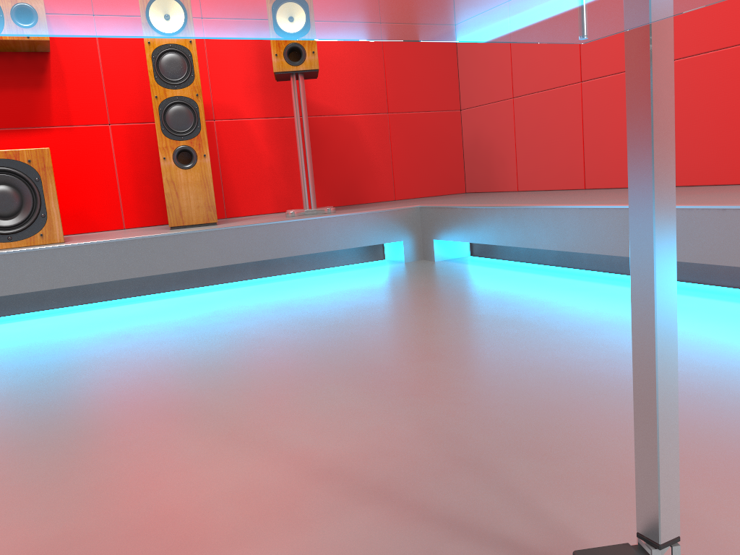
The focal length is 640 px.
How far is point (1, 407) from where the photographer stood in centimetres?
130

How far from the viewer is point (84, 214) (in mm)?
3036

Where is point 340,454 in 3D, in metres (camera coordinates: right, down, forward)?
(-0.04, 0.26, 0.93)

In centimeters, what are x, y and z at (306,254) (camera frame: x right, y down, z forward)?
(-29, -10, 292)

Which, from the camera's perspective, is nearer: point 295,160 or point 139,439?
point 139,439

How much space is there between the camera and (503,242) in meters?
2.41

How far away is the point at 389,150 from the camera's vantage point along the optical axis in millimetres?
3707

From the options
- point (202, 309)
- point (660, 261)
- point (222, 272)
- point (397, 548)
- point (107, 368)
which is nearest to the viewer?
point (660, 261)

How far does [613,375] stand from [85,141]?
268cm

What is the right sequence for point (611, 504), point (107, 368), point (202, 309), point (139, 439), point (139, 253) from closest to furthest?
point (611, 504), point (139, 439), point (107, 368), point (202, 309), point (139, 253)

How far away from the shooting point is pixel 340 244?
2770mm

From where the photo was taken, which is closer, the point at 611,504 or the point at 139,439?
the point at 611,504

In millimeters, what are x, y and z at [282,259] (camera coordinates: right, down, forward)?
(-390, -79, 2873)

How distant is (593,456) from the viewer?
861 millimetres

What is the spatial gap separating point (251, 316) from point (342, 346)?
54 centimetres

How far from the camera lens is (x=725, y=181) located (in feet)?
7.96

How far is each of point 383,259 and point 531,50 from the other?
4.33 ft

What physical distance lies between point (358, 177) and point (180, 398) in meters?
2.53

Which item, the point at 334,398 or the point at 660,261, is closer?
the point at 660,261

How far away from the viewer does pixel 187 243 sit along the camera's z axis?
249 centimetres

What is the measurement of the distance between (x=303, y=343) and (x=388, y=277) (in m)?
0.97

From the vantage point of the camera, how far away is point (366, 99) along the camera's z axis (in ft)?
11.8

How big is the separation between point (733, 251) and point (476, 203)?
48.4 inches
